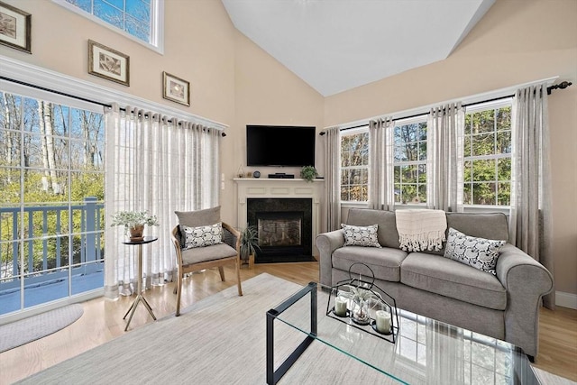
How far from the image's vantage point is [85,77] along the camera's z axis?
7.47ft

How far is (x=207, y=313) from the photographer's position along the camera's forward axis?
2.23 meters

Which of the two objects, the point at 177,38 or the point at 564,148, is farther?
the point at 177,38

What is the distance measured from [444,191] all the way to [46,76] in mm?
4490

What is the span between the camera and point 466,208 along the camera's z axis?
2982 mm

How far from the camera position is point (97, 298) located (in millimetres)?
2508

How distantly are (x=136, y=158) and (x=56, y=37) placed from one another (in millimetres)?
1243

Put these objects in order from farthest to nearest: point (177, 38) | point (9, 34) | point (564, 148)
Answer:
point (177, 38), point (564, 148), point (9, 34)

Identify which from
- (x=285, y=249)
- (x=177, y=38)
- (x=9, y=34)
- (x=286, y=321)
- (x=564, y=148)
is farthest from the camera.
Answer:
(x=285, y=249)

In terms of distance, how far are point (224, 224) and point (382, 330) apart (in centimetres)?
219

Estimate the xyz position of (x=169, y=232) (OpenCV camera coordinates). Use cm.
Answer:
(-159, 53, 301)

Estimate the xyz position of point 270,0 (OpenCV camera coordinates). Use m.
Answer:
(-0.24, -2.68, 3.13)

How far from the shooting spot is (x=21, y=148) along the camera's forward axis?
212 cm

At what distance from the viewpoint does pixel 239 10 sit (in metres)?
3.57

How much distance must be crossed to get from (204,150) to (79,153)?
1.41m

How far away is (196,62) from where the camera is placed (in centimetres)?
337

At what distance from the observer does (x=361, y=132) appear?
398 centimetres

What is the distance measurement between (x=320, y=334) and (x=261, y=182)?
2.80m

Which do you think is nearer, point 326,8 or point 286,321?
point 286,321

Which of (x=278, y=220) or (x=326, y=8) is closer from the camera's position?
(x=326, y=8)

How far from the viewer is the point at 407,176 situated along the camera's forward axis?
3.49 meters

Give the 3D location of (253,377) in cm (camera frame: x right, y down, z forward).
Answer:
(-23, 122, 148)

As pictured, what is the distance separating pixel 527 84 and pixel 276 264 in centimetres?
394
